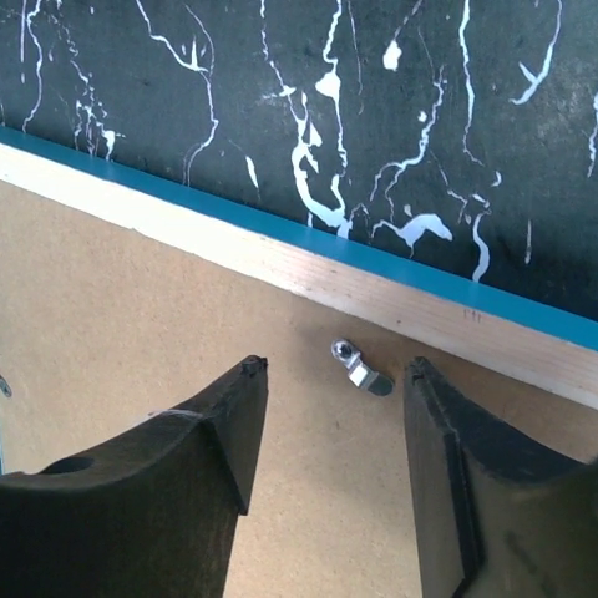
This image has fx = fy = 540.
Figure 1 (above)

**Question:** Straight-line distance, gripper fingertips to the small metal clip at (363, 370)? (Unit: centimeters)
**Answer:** 1.4

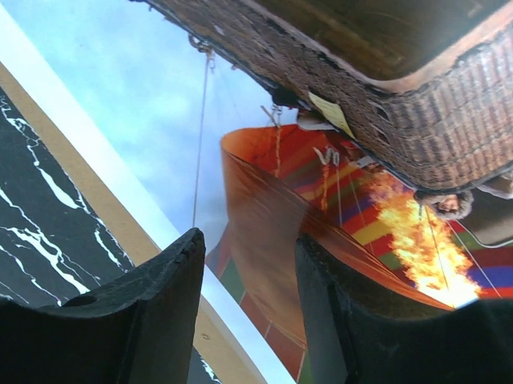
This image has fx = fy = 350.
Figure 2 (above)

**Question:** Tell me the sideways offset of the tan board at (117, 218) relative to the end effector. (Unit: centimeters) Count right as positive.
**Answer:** -6.9

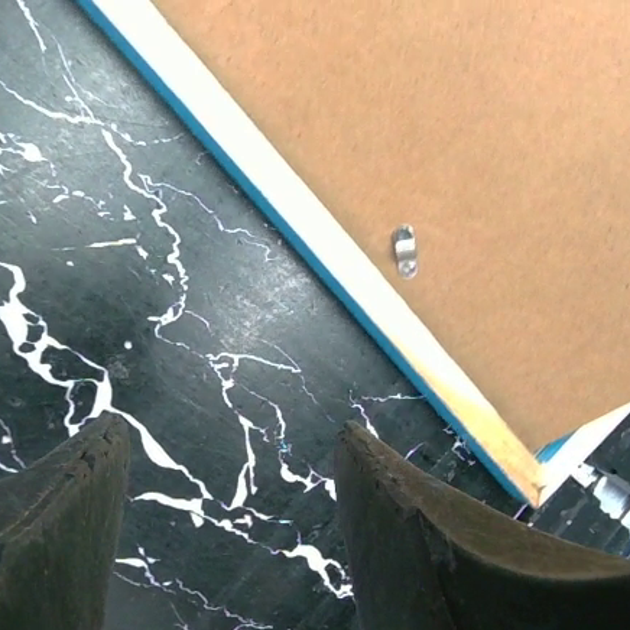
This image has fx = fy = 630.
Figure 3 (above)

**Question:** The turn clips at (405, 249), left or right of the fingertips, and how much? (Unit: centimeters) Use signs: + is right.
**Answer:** 7.1

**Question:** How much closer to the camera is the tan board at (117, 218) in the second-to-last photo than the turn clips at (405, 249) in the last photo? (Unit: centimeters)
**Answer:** 7.9

